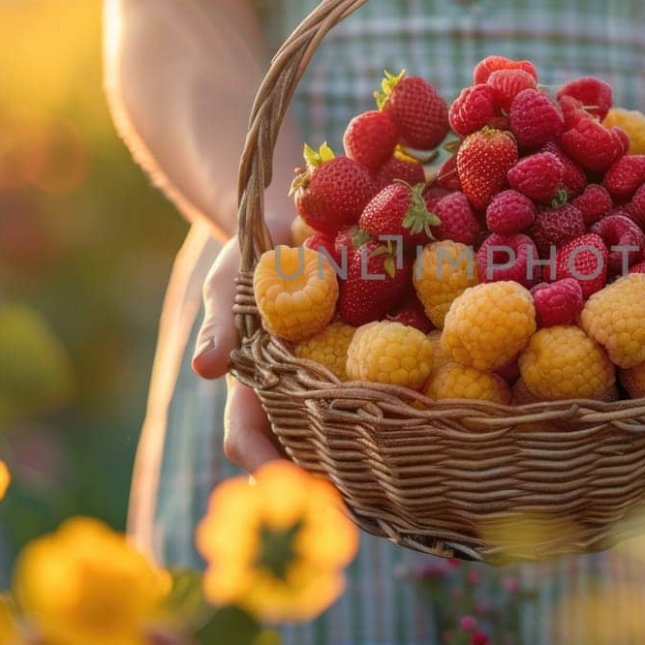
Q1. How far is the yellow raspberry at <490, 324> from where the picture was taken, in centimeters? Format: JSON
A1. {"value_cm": 90.3}

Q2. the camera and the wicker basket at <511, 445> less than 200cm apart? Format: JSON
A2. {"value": true}

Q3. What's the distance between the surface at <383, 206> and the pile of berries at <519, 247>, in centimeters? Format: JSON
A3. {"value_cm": 6.6}

